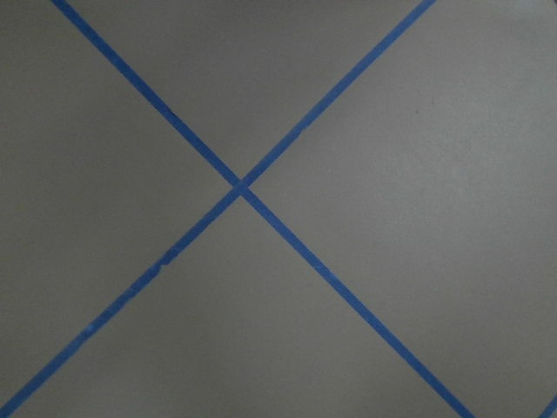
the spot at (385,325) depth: 39.9 centimetres
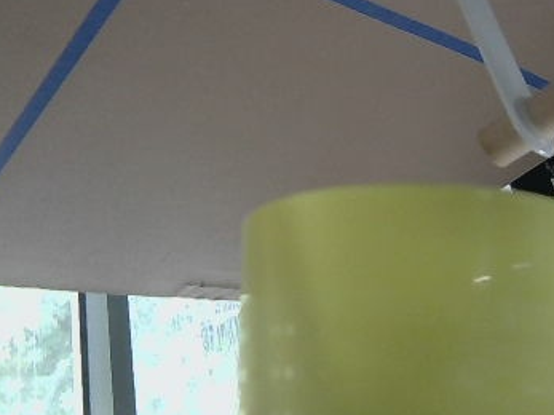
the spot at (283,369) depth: 11.7 centimetres
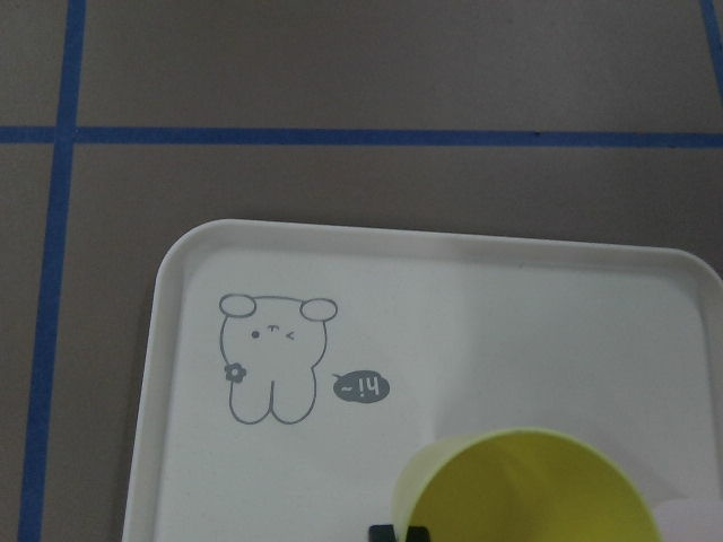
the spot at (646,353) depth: 29.0 centimetres
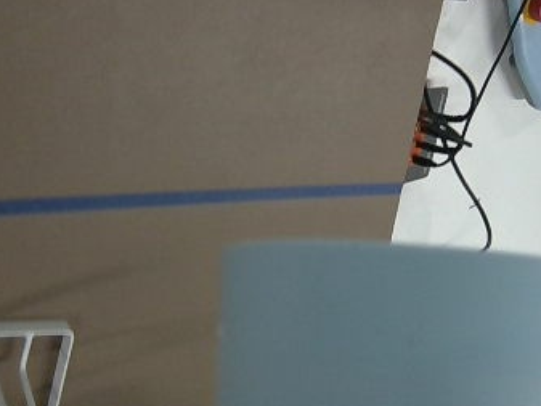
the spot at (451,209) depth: 77.8 centimetres
